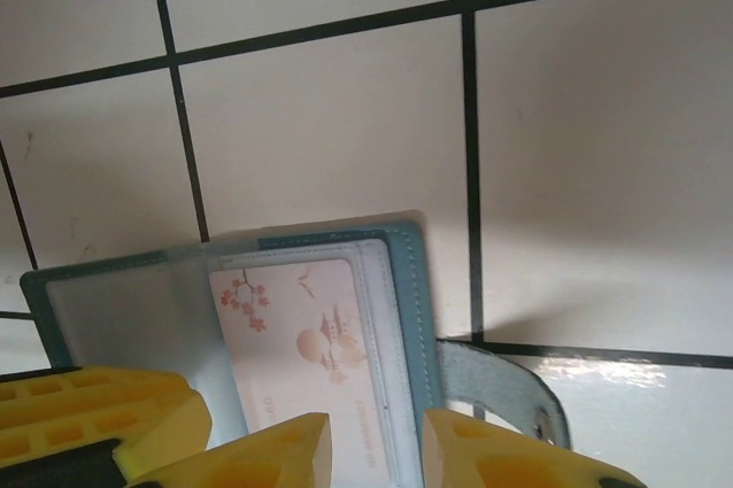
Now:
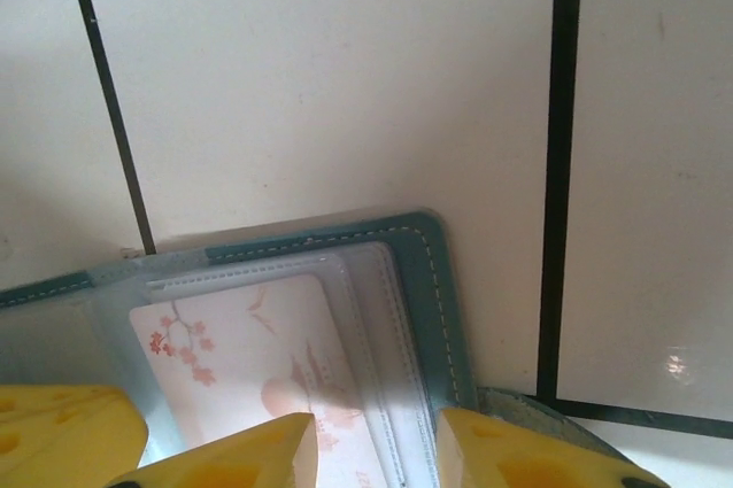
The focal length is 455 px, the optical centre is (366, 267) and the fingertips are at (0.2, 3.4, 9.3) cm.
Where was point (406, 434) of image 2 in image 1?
[388, 375]
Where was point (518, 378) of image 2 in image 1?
[459, 328]
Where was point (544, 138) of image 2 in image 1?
[464, 171]
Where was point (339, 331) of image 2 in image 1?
[357, 298]
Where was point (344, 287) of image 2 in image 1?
[353, 269]
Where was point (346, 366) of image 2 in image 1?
[359, 324]
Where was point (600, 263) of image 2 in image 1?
[502, 250]
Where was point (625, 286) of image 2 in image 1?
[518, 264]
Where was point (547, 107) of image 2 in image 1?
[465, 154]
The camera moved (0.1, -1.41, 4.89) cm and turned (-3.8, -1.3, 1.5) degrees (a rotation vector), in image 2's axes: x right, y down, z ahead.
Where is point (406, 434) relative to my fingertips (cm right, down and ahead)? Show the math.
In image 1: (388, 375)
Lens distortion: small
Without the rotation = (388, 375) rotated by (3.8, 1.3, -1.5) degrees = (400, 343)
Shift in y = 343 − 434 = -91 px
Pixels from centre = 343 − 267 = 76 px
Depth = (focal length × move down − pixels from centre × move ahead) ÷ shift = (455 × (-1.41) − 76 × 4.89) ÷ (-91) = (-641.55 − 371.64) ÷ (-91) = -1013.19 ÷ (-91) = 11.1 cm
Right of the camera = (x − centre x) × depth ÷ focal length = (406 − 366) × 11.1 ÷ 455 = 1.0 cm
Down from the camera = (y − centre y) × depth ÷ focal length = (434 − 267) × 11.1 ÷ 455 = 4.1 cm
From the fingertips = (right, down, depth) − fingertips = (1.0, 4.1, 11.1) − (0.2, 3.4, 9.3) = (0.8, 0.7, 1.8) cm
Between the fingers? maybe
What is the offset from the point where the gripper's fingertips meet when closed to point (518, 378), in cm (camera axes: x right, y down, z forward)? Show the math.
In image 1: (459, 328)
Lens distortion: small
Without the rotation = (459, 328) rotated by (3.8, 1.3, -1.5) degrees = (470, 295)
Shift in y = 295 − 378 = -83 px
Pixels from centre = 295 − 267 = 28 px
Depth = (focal length × move down − pixels from centre × move ahead) ÷ shift = (455 × (-1.41) − 28 × 4.89) ÷ (-83) = (-641.55 − 136.92) ÷ (-83) = -778.47 ÷ (-83) = 9.4 cm
Right of the camera = (x − centre x) × depth ÷ focal length = (518 − 366) × 9.4 ÷ 455 = 3.1 cm
Down from the camera = (y − centre y) × depth ÷ focal length = (378 − 267) × 9.4 ÷ 455 = 2.3 cm
From the fingertips = (right, down, depth) − fingertips = (3.1, 2.3, 9.4) − (0.2, 3.4, 9.3) = (2.9, -1.1, 0.1) cm
Between the fingers? maybe
